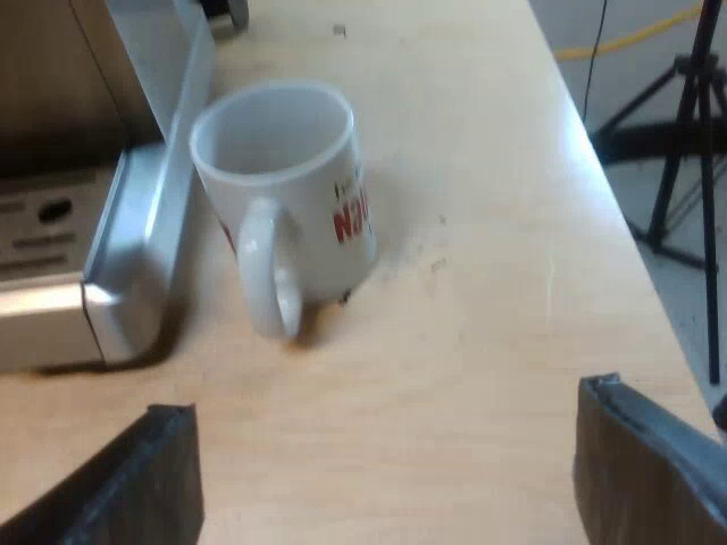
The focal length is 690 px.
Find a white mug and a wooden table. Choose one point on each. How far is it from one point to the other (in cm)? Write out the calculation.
White mug: pixel (290, 199), depth ≈ 32.7 cm
Wooden table: pixel (477, 341), depth ≈ 36.2 cm
Difference across the image ≈ 11.7 cm
Depth difference = 36.2 − 32.7 = 3.5 cm
Total distance = √(difference across the image² + depth difference²) = √(11.7² + 3.5²) = 12.2 cm
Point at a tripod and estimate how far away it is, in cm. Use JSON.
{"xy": [666, 182], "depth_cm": 132.1}
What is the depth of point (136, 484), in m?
0.088
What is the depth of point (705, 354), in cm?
122.2
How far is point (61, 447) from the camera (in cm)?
34.8
